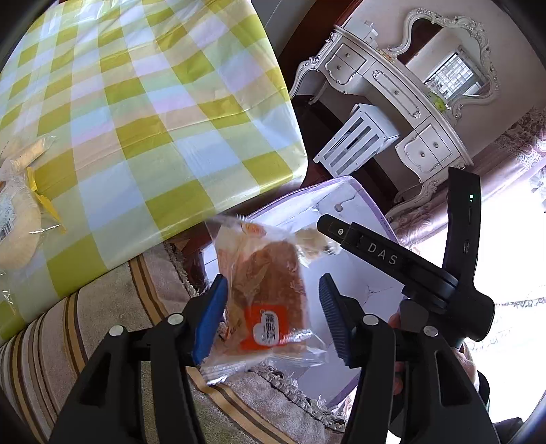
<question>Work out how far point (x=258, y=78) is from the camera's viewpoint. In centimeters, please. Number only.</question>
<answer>24.0</answer>
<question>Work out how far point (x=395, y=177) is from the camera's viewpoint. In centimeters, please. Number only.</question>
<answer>152.5</answer>
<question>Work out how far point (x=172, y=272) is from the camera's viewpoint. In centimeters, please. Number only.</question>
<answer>16.2</answer>
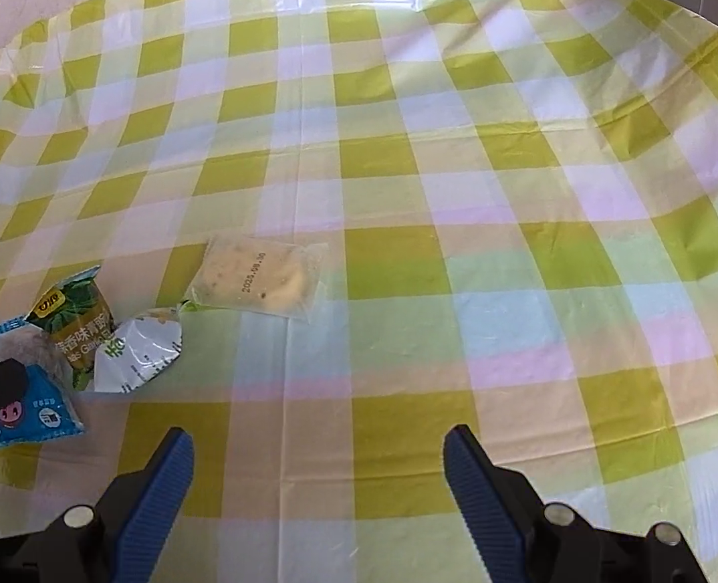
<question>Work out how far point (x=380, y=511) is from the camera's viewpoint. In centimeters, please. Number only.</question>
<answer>14.8</answer>
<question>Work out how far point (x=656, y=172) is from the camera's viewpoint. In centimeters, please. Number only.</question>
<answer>24.9</answer>
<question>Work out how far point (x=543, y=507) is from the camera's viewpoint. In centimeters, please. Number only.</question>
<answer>7.3</answer>
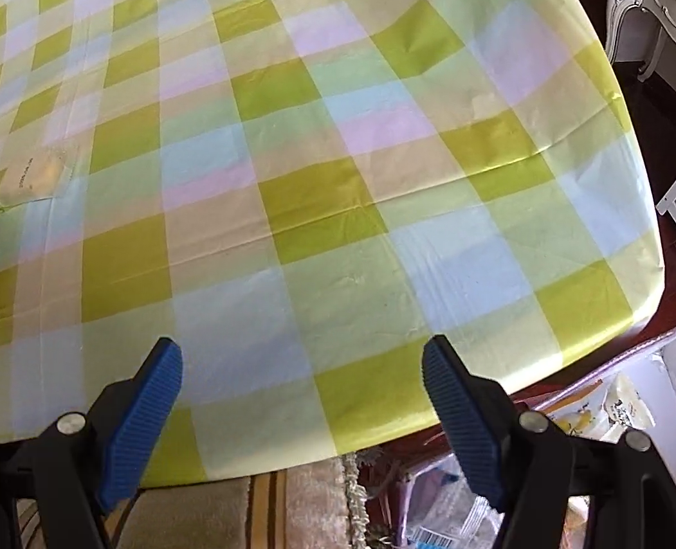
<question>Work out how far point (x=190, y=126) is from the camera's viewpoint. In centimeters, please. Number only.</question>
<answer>23.9</answer>
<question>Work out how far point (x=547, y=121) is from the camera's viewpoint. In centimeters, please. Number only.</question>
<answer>20.9</answer>
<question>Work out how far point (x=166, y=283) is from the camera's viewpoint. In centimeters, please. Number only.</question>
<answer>18.8</answer>
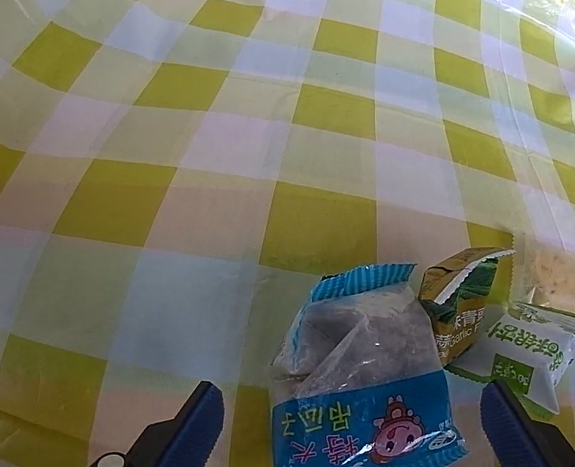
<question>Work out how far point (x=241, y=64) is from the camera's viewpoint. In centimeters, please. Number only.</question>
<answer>28.0</answer>
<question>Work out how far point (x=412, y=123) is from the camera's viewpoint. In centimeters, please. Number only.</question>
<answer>26.6</answer>
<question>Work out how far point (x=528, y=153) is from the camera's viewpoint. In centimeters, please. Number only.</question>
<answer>27.5</answer>
